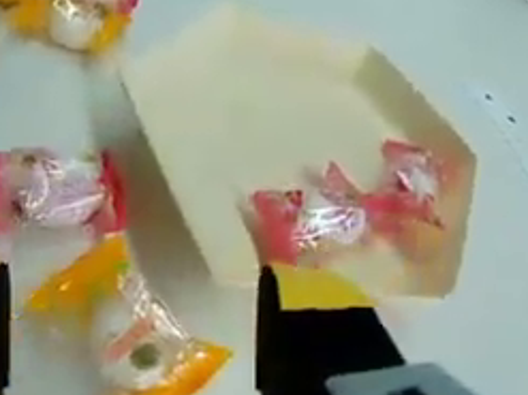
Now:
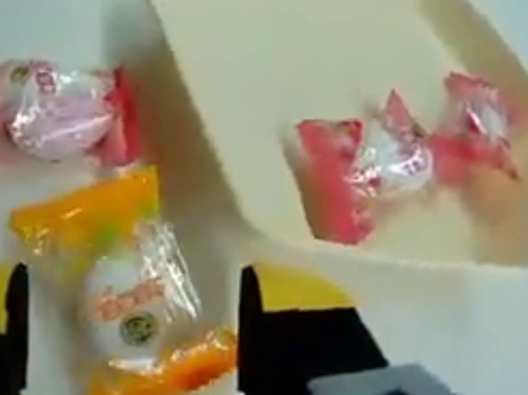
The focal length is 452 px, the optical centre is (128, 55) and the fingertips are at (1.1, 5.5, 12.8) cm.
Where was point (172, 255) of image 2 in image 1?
[153, 298]
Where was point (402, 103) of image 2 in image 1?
[340, 171]
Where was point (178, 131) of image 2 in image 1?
[155, 203]
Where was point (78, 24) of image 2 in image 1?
[67, 113]
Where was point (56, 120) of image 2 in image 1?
[60, 198]
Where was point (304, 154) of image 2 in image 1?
[258, 218]
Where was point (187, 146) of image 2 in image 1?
[162, 214]
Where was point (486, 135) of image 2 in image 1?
[414, 193]
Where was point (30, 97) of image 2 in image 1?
[40, 180]
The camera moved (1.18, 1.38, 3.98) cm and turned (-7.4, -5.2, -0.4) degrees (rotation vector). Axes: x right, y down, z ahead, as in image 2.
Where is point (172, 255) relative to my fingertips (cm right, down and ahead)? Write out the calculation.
Same point in image 1: (153, 298)
Lens distortion: too large to triangulate
Estimated depth ≈ 11.6 cm
Right of the camera ≈ 1.2 cm
Down from the camera ≈ 5.6 cm
Offset = (right, down, depth) − fingertips = (1.2, 5.6, 11.6) − (1.1, 5.5, 12.8) = (0.1, 0.1, -1.2) cm
Would the fingertips close on that exact spot? yes
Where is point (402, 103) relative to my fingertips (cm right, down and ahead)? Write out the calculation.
Same point in image 1: (340, 171)
Lens distortion: too large to triangulate
Estimated depth ≈ 17.0 cm
Right of the camera ≈ 12.0 cm
Down from the camera ≈ 2.1 cm
Offset = (right, down, depth) − fingertips = (12.0, 2.1, 17.0) − (1.1, 5.5, 12.8) = (10.9, -3.4, 4.2) cm
Would the fingertips close on that exact spot? no
